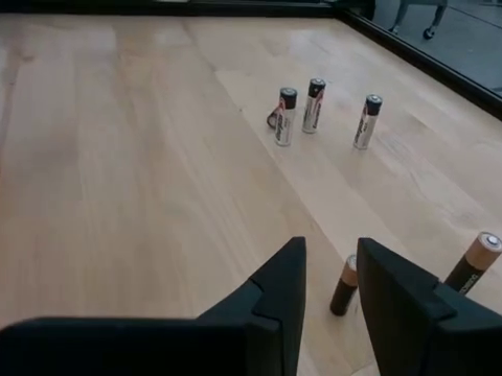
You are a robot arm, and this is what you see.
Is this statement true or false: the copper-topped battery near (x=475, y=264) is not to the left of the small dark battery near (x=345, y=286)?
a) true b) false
a)
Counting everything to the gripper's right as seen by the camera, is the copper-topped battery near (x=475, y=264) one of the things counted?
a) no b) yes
b)
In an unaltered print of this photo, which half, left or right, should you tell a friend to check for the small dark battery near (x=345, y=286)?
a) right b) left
a)
